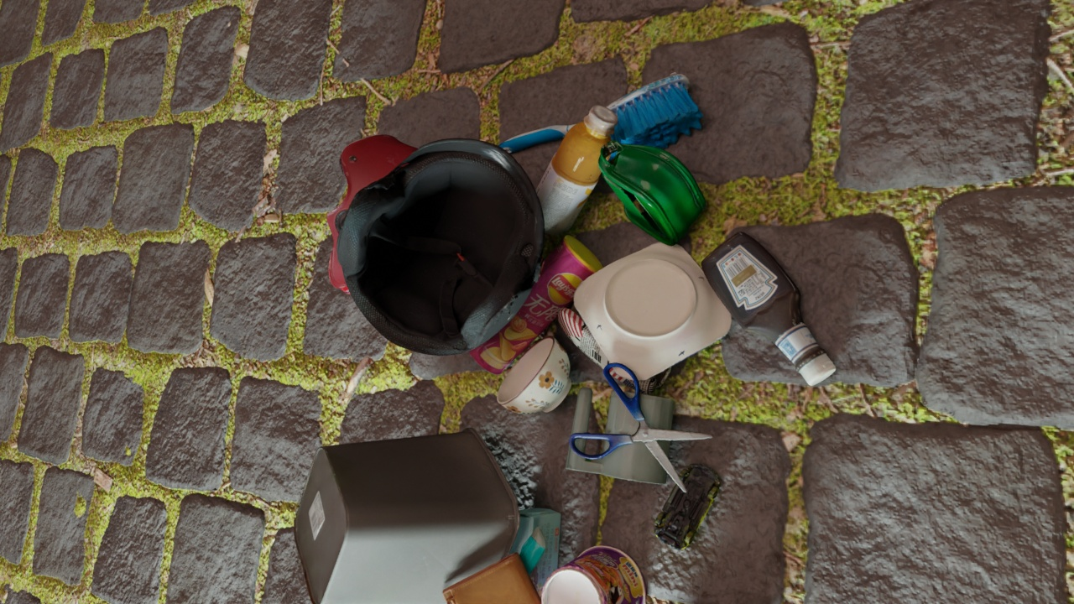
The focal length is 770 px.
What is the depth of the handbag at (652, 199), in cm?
96.1
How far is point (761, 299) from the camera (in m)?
0.88
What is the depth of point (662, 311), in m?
0.93
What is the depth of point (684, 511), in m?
0.91
